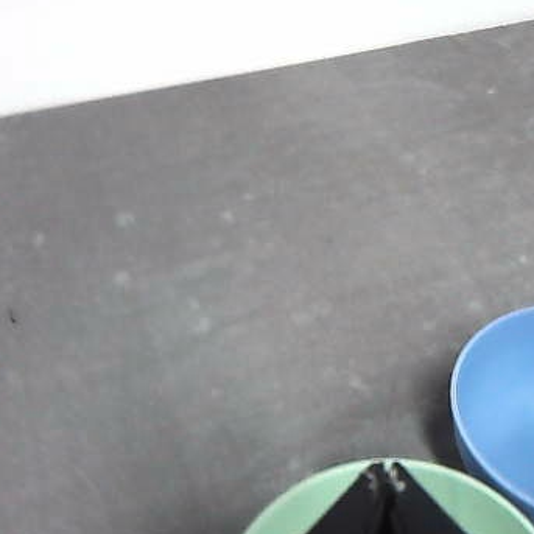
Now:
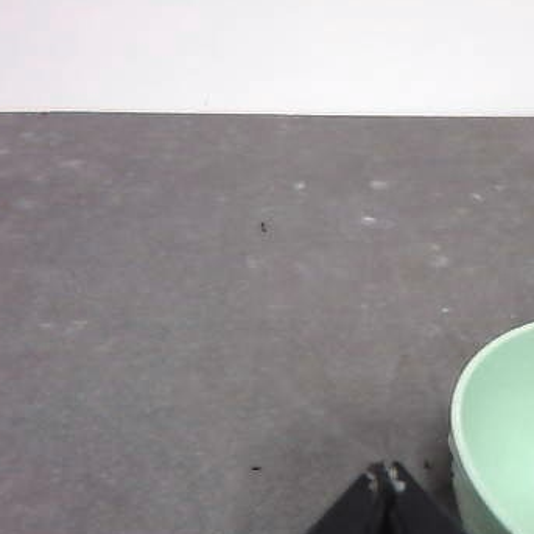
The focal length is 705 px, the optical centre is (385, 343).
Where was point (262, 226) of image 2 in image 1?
[10, 315]
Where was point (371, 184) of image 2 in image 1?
[116, 220]
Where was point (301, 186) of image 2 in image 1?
[41, 239]
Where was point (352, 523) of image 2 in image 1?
on the gripper
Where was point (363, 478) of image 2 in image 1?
on the gripper
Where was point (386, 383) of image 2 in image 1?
[171, 507]
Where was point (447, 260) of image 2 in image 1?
[209, 322]
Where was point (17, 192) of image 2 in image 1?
out of view
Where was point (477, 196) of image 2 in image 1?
[227, 216]
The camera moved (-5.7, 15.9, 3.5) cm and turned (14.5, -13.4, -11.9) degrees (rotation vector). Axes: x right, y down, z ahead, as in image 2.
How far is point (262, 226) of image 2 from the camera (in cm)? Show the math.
In image 1: (10, 315)
Lens distortion: small
Without the rotation = (10, 315) rotated by (-14.5, 13.4, 11.9) degrees = (193, 434)
Shift in y = 434 - 226 = 208 px
Pixels from centre = 434 - 343 = 91 px
Depth = (focal length * move down - pixels from centre * move ahead) / shift = (705 * 15.9 - 91 * 3.5) / 208 = (11209.5 - 318.5) / 208 = 10891 / 208 = 52.4 cm
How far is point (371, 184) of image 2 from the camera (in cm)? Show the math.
In image 1: (116, 220)
Lens distortion: small
Without the rotation = (116, 220) rotated by (-14.5, 13.4, 11.9) degrees = (306, 369)
Shift in y = 369 - 184 = 185 px
Pixels from centre = 369 - 343 = 26 px
Depth = (focal length * move down - pixels from centre * move ahead) / shift = (705 * 15.9 - 26 * 3.5) / 185 = (11209.5 - 91) / 185 = 11118.5 / 185 = 60.1 cm
